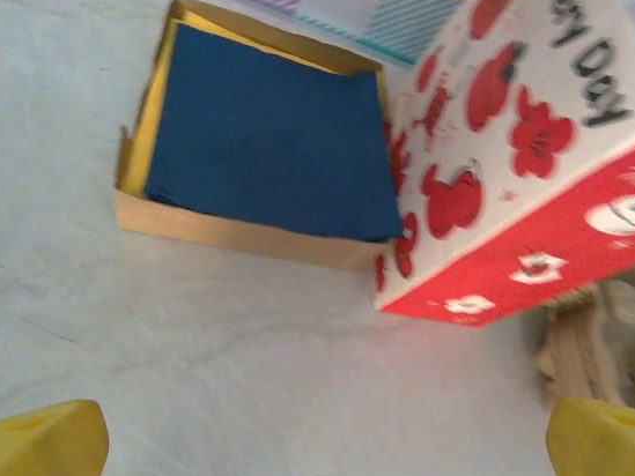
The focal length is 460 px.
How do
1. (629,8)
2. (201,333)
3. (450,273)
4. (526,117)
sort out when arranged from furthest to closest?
(201,333) > (450,273) > (526,117) > (629,8)

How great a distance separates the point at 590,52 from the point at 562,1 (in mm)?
43

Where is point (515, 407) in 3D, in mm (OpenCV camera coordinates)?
(177, 152, 399)

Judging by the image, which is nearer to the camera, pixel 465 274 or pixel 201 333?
pixel 465 274

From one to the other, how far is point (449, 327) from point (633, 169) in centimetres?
23.6

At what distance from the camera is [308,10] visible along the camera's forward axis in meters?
0.553

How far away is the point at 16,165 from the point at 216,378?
22.4 cm

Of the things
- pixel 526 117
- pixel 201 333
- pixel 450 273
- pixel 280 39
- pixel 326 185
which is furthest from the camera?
pixel 280 39

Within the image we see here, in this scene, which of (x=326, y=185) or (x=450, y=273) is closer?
(x=450, y=273)

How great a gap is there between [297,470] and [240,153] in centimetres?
24.9

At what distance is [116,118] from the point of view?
396 millimetres

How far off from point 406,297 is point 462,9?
0.750 ft

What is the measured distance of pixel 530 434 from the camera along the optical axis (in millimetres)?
391

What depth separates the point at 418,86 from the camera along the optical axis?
1.295 feet

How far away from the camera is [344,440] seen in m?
0.337

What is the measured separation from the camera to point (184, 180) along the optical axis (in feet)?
1.144

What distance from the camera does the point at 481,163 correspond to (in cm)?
28.1

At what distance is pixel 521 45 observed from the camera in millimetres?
266

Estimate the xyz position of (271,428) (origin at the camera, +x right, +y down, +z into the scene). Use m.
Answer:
(-0.034, 0.138, 0.324)

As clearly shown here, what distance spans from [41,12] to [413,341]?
450mm

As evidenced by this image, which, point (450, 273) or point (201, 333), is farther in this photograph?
point (201, 333)

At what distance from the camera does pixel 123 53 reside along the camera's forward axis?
42.9 cm

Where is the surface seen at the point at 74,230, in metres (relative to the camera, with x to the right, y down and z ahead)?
(-0.183, -0.006, 0.341)
